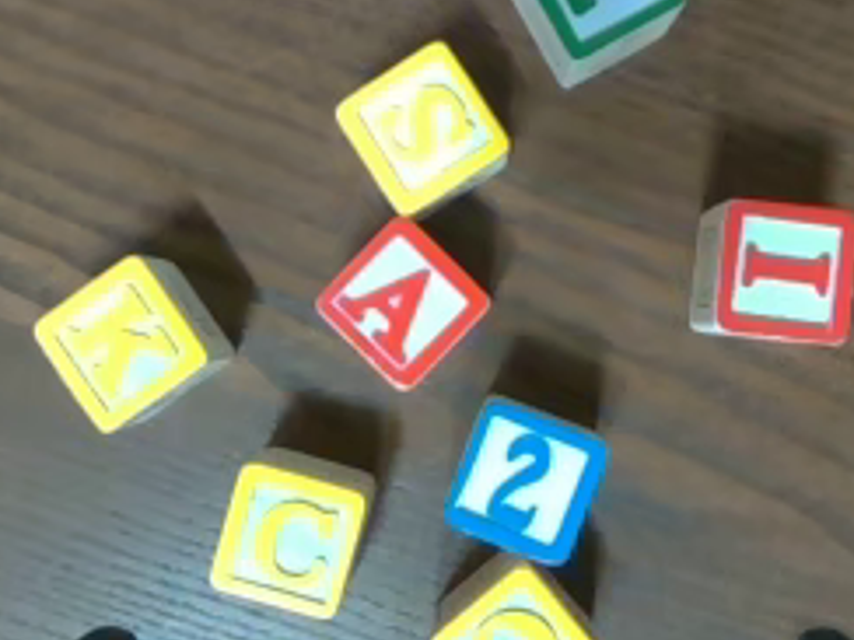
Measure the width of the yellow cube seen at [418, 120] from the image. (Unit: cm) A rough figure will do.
Approximately 3 centimeters
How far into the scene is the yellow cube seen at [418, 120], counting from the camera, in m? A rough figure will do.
Approximately 0.26 meters
